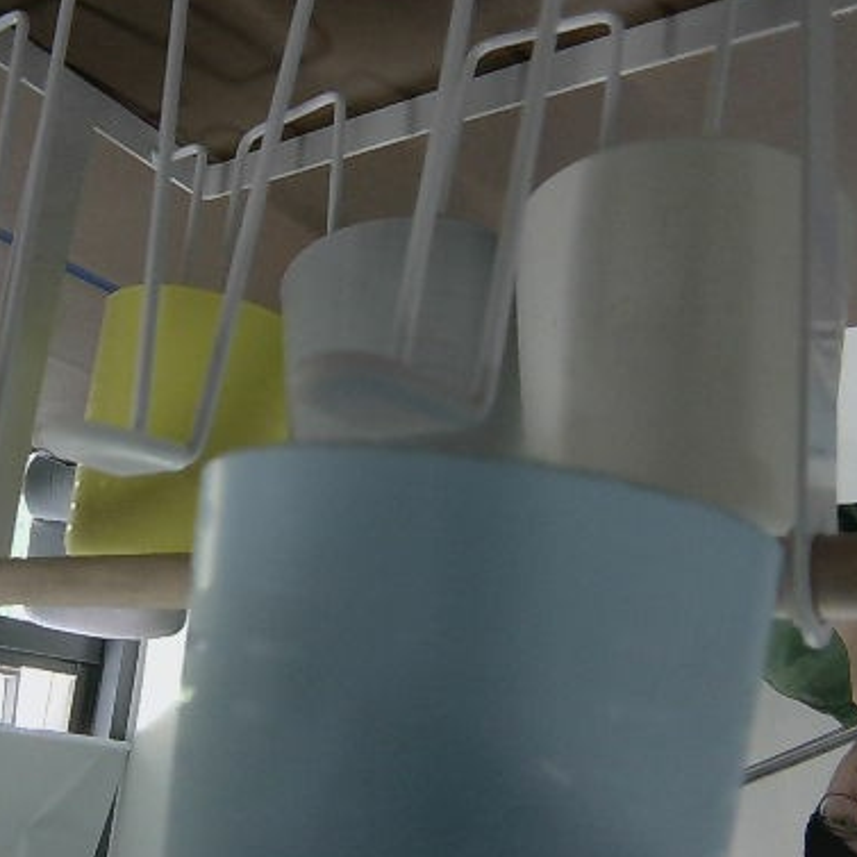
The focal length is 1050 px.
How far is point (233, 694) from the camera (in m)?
0.121
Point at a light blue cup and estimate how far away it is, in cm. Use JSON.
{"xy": [471, 674], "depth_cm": 10.8}
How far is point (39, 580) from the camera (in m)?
0.271
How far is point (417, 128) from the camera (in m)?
0.337
